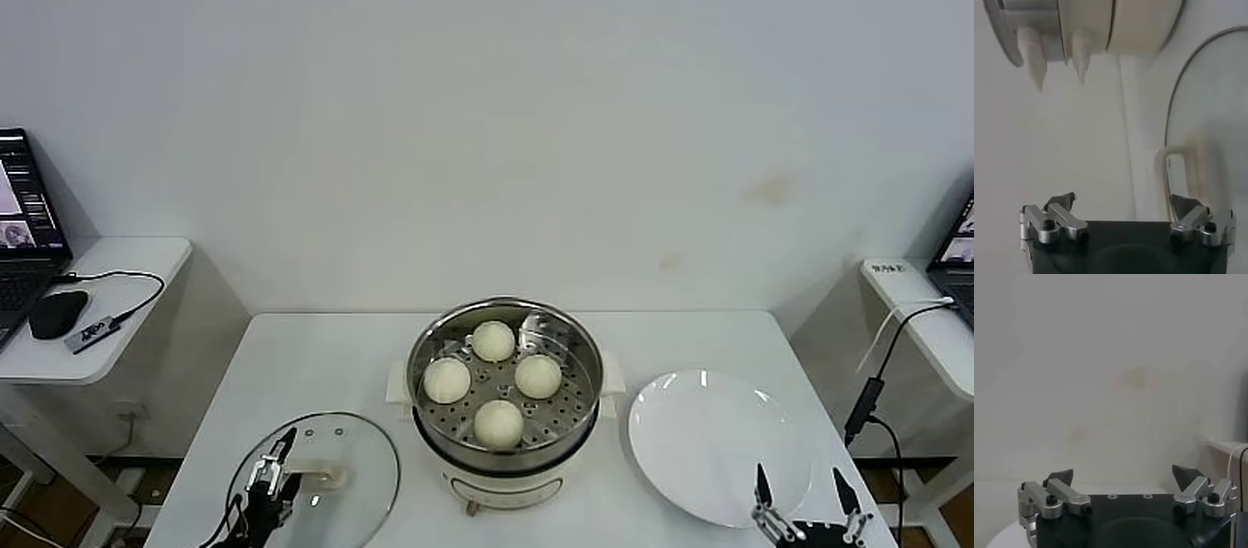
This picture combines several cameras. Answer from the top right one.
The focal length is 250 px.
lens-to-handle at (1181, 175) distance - 35.2 centimetres
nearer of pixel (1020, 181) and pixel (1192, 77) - pixel (1192, 77)
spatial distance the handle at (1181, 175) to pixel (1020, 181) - 43.6 centimetres
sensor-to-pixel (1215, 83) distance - 25.5 centimetres
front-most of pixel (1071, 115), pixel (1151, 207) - pixel (1151, 207)
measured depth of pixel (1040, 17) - 25.8 centimetres
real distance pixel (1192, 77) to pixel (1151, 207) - 30.2 centimetres
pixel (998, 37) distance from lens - 27.3 centimetres
